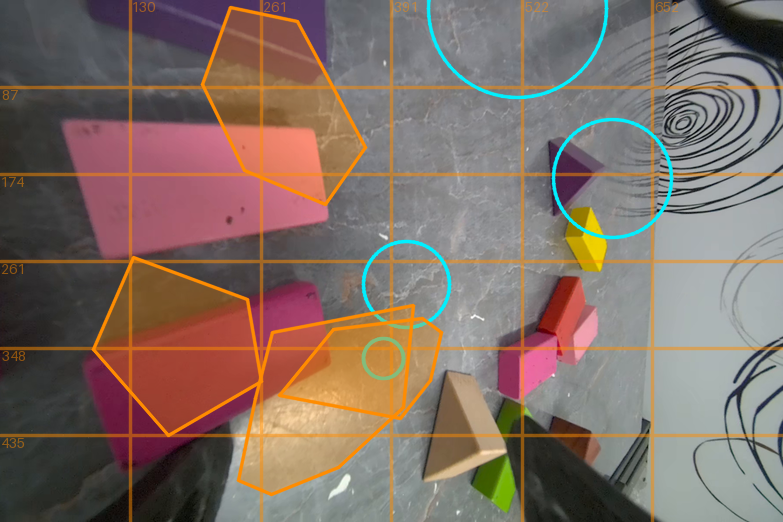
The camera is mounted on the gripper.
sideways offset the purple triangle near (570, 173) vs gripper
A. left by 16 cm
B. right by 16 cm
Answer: B.
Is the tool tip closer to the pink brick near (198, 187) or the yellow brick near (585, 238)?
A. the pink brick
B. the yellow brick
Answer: A.
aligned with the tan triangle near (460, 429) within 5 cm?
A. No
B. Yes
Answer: A.
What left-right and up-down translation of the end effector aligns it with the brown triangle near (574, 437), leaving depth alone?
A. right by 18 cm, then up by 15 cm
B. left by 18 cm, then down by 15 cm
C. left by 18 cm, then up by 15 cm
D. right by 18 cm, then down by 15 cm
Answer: D.
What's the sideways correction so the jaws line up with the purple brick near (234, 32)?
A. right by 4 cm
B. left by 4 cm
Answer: B.
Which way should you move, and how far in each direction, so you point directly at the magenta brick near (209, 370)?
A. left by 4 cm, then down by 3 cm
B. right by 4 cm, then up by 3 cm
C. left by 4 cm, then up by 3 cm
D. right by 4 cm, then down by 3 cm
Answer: C.
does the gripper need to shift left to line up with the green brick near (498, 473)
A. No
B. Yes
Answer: A.
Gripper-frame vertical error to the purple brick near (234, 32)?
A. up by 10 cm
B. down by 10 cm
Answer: A.
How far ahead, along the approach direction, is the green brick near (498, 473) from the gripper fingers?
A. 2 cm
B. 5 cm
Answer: B.
